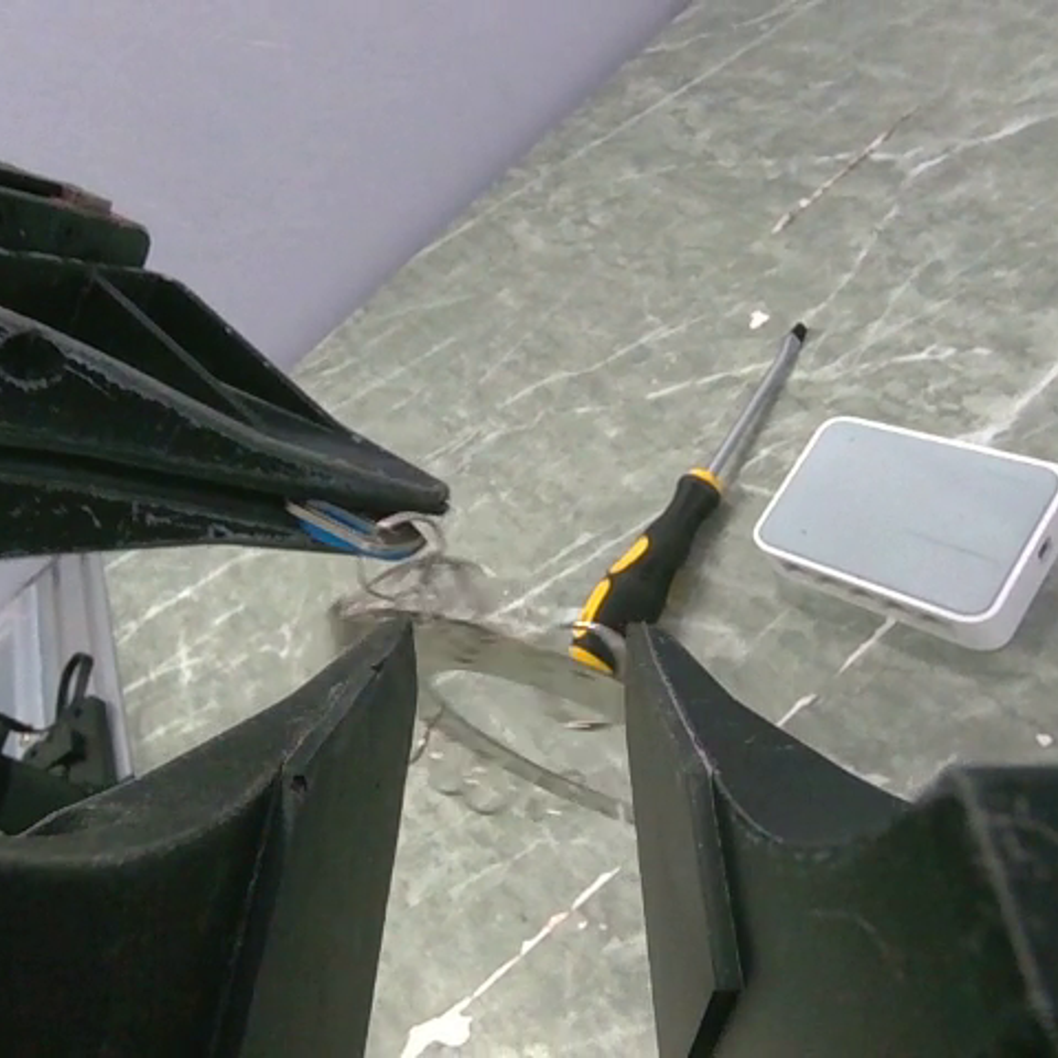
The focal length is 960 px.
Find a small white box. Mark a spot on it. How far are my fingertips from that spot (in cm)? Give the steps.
Where the fingertips would meet: pixel (522, 645), depth ≈ 14.9 cm
Small white box: pixel (915, 523), depth ≈ 35.5 cm
Forward = object depth − fingertip depth = 35.5 − 14.9 = 20.6 cm
Right of the fingertips ≈ 13.8 cm
Down from the fingertips ≈ -1.9 cm
Straight-line distance = √(forward² + right² + down²) = √(20.6² + 13.8² + (-1.9)²) = 24.9 cm
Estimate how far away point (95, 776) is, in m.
0.567
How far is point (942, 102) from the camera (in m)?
0.512
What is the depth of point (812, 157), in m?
0.546
